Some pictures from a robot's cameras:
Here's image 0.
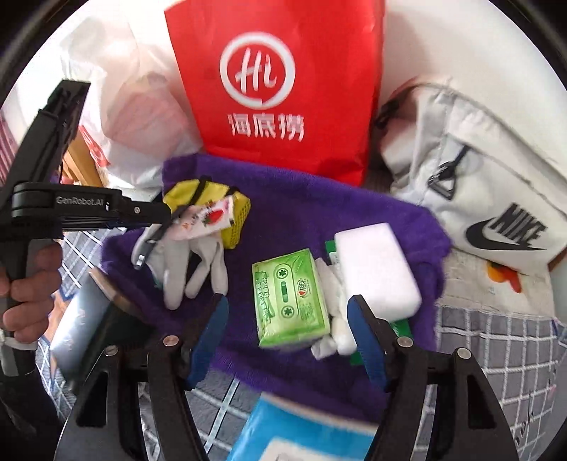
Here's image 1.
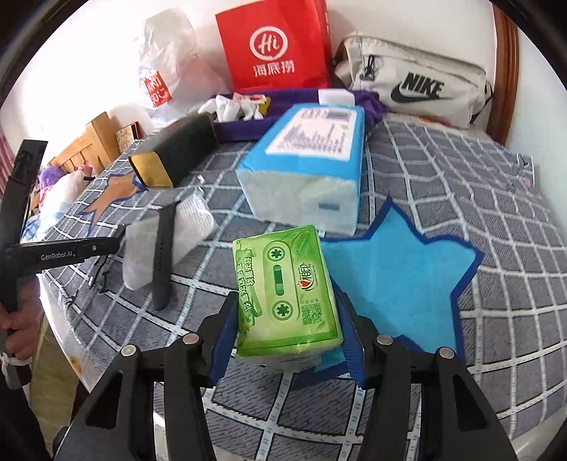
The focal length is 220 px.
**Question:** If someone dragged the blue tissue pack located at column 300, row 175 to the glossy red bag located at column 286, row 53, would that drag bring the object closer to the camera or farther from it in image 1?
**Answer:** Farther

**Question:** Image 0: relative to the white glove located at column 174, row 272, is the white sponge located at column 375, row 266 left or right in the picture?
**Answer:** Right

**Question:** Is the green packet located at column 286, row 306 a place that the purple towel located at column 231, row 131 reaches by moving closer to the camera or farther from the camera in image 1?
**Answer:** Closer

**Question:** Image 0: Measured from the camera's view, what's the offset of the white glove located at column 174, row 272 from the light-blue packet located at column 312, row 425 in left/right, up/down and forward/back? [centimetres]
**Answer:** Left by 11.6 cm, up by 7.5 cm, forward by 8.9 cm

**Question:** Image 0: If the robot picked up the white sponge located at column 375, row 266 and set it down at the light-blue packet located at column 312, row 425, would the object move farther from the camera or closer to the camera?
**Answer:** Closer

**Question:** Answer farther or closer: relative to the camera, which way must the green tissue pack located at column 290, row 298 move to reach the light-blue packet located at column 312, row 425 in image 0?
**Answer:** Closer

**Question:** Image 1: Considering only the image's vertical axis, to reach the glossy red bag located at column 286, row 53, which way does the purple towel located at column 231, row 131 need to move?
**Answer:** Up

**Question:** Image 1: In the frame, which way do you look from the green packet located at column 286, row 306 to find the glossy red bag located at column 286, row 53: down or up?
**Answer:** Up

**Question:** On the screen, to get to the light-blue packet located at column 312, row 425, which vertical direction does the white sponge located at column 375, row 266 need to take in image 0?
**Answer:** Down

